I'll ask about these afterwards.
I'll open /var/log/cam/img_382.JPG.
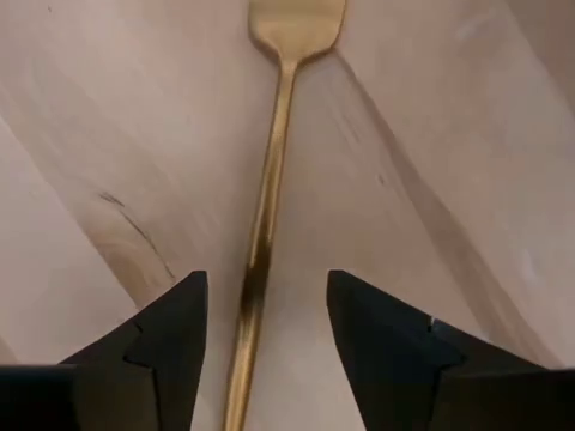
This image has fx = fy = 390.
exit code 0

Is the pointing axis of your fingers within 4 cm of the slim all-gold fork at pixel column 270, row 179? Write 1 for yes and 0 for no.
1
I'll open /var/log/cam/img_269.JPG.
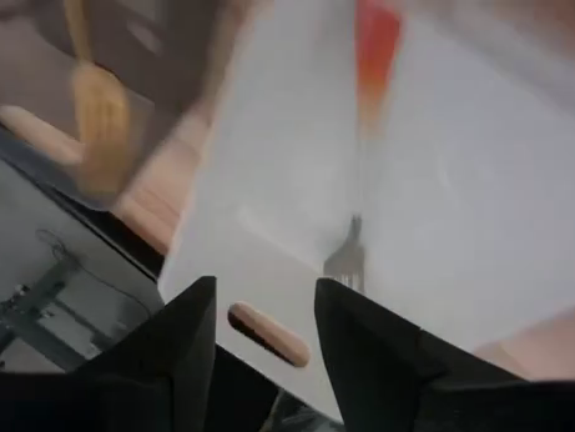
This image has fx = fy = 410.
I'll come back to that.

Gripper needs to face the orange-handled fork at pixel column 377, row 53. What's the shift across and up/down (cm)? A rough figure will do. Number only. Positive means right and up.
[5, 7]
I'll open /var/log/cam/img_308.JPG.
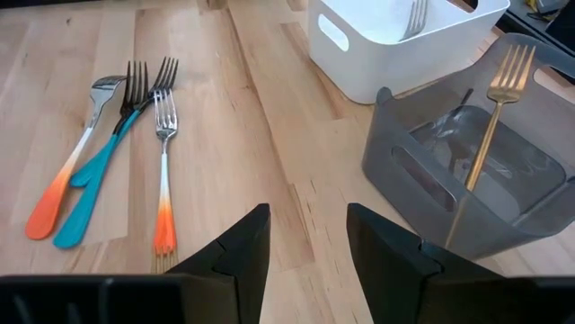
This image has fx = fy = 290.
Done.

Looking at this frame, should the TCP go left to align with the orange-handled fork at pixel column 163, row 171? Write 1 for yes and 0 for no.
1
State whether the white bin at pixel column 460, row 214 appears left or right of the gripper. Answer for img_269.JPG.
right
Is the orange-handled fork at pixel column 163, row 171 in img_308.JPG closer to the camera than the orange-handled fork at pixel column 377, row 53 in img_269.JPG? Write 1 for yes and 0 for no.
0
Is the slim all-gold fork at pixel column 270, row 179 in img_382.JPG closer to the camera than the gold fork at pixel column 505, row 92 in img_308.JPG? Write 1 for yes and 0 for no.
1
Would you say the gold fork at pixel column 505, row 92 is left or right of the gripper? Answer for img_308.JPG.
right
